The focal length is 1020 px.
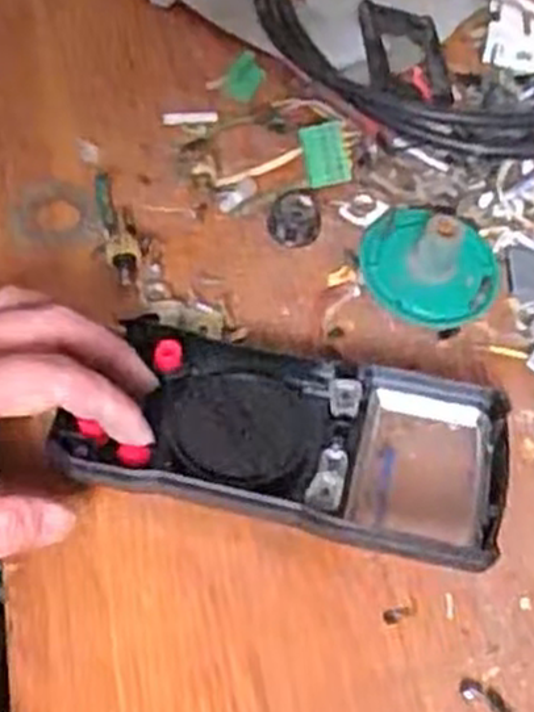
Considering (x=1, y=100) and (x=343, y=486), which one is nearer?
(x=343, y=486)

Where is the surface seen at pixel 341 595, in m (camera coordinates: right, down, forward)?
(0.029, 0.094, 0.407)

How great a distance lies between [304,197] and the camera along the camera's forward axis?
1.662 feet

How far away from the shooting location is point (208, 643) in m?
0.392

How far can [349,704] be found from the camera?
1.263ft

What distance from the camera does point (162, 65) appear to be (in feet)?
1.837

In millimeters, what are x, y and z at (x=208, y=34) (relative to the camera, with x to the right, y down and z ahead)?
(-34, -185, 576)

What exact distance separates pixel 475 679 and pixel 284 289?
19.3 cm

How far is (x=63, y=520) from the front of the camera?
376 mm

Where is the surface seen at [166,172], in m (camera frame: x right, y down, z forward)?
(-0.052, -0.094, 0.520)

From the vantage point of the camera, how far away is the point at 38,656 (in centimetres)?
38.4

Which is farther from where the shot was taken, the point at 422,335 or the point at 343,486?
the point at 422,335

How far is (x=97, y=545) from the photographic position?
1.358 ft

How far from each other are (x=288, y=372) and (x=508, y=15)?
0.960 feet

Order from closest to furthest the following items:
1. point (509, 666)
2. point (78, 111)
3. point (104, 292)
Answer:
point (509, 666) → point (104, 292) → point (78, 111)

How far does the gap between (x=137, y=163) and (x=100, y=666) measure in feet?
0.835

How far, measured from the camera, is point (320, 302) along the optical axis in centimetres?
48.4

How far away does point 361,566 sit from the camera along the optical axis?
0.413 metres

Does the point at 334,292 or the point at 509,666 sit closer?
the point at 509,666

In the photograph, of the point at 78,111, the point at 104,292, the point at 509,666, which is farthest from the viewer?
the point at 78,111

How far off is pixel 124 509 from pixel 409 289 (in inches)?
6.67

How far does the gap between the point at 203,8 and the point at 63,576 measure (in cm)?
34.0

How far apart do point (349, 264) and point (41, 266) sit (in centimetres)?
14.8
